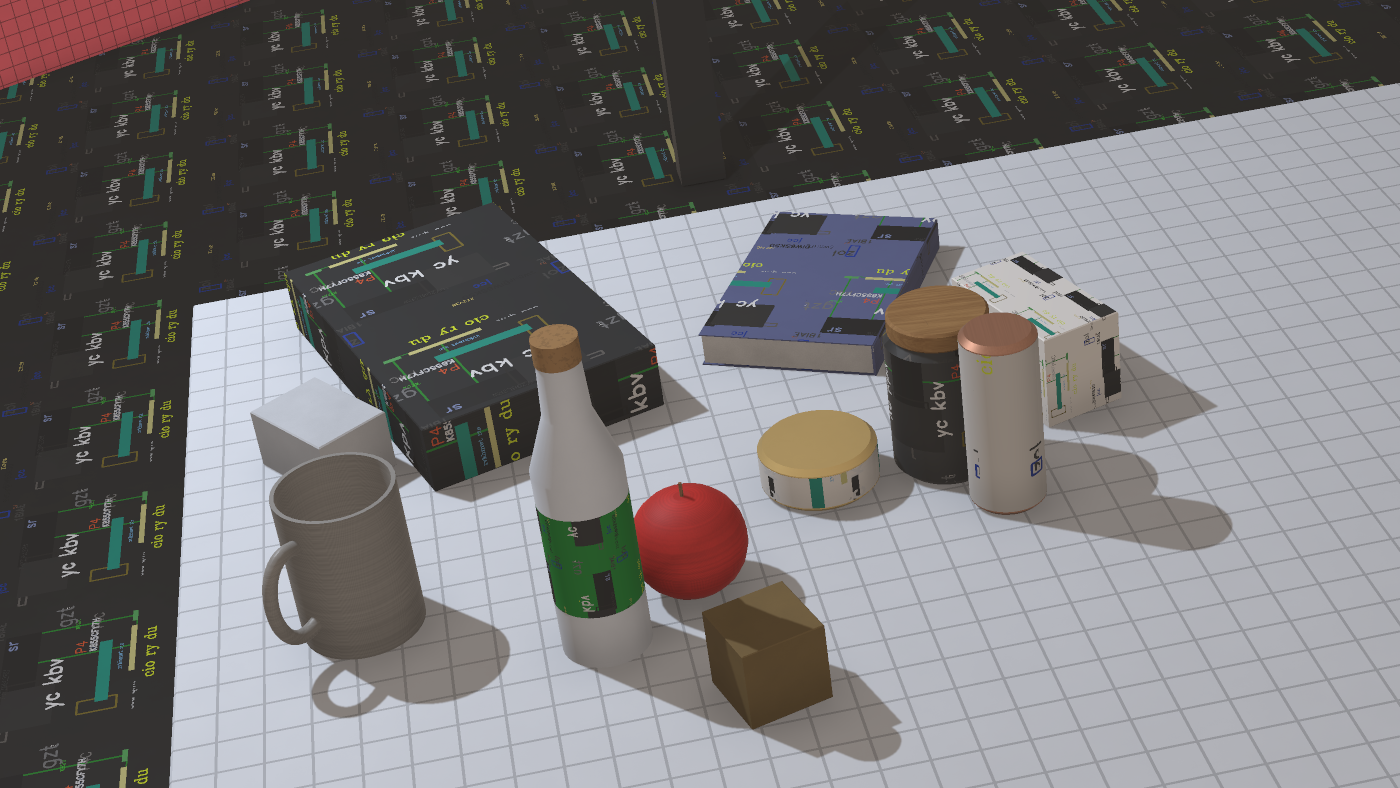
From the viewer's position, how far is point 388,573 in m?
1.566

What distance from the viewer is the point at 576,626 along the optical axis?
1.533 meters

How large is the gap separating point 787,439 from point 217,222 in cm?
251.5

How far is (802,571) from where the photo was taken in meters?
1.609

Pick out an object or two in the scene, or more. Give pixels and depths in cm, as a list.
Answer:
- jar [928,380]: 162.6 cm
- bottle [585,513]: 148.3 cm

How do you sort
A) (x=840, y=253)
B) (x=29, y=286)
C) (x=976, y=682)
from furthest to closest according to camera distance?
(x=29, y=286) → (x=840, y=253) → (x=976, y=682)

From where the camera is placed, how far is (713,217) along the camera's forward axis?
207.1 centimetres

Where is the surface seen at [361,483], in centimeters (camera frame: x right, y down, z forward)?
(-22.8, 6.0, 160.9)

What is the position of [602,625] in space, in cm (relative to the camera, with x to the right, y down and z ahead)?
(-6.2, 14.8, 152.8)

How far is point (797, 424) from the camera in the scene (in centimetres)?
170.1

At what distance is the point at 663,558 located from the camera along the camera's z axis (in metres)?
1.557

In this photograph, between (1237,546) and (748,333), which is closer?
(1237,546)

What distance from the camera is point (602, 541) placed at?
1.497 metres

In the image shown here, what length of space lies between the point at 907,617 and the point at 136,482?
201.1 cm

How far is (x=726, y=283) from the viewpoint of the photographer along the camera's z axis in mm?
1966

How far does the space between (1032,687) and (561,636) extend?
1.008 feet

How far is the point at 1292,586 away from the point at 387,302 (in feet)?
2.466

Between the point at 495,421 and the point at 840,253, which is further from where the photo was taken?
the point at 840,253
